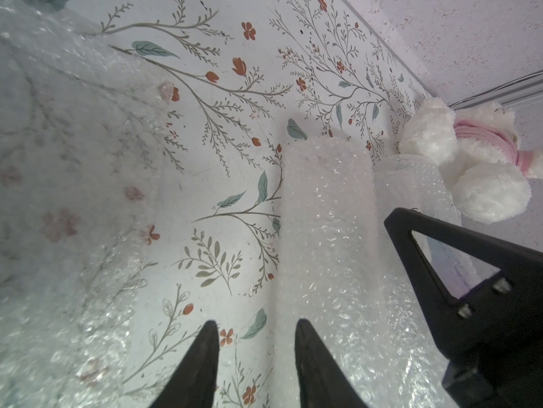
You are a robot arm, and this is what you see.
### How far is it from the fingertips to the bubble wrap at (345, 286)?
9.7 cm

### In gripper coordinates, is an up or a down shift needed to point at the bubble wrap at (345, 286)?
down

